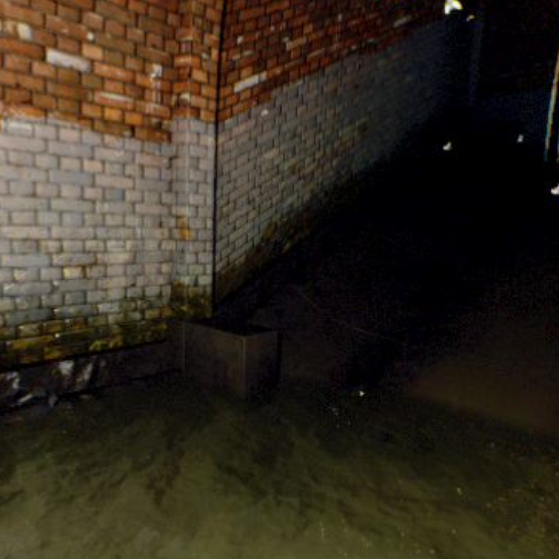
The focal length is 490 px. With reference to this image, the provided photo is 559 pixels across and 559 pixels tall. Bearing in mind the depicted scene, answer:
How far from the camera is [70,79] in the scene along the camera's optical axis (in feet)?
11.0

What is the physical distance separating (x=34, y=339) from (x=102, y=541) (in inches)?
60.3

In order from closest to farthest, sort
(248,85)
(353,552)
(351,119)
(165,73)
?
(353,552) → (165,73) → (248,85) → (351,119)

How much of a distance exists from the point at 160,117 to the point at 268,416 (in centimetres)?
242

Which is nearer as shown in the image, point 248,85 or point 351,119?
point 248,85

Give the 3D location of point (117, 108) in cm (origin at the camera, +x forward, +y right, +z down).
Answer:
(362, -114, -120)

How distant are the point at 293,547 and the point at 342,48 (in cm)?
484

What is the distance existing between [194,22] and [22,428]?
3.02 metres

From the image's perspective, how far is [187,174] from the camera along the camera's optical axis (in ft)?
12.7

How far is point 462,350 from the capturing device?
154 inches

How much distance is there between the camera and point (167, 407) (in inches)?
143

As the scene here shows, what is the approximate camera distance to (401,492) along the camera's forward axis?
2935mm

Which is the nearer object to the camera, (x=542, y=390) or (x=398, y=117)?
(x=542, y=390)

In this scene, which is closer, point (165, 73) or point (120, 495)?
point (120, 495)

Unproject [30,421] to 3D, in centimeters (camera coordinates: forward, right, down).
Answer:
(309, -155, 89)

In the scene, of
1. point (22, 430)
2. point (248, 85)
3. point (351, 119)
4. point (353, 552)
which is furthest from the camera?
point (351, 119)

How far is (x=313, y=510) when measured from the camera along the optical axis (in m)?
2.90

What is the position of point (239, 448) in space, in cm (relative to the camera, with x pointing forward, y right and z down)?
(337, -27, 118)

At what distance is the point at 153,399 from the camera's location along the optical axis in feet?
12.0

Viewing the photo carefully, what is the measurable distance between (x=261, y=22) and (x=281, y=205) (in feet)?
5.28

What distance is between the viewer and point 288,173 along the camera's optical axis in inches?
197

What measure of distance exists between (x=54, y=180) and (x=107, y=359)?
129 cm

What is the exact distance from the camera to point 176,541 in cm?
251
